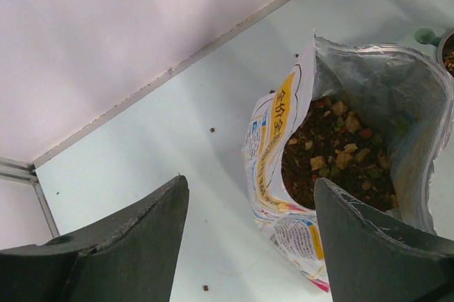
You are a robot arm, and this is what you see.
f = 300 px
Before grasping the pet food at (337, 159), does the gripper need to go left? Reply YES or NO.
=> NO.
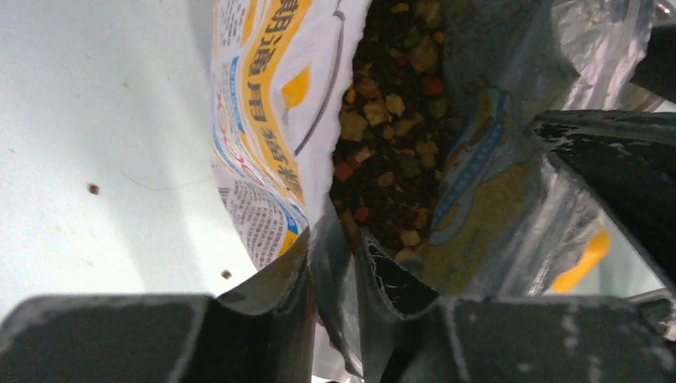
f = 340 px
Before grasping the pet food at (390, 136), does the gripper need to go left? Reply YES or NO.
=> NO.
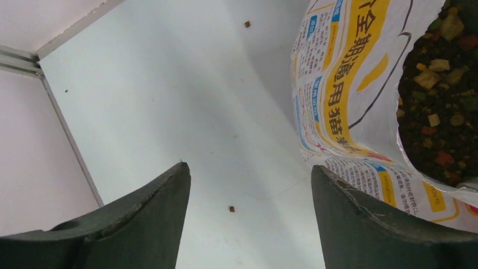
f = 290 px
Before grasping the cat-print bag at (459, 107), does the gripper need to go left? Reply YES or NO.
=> NO.
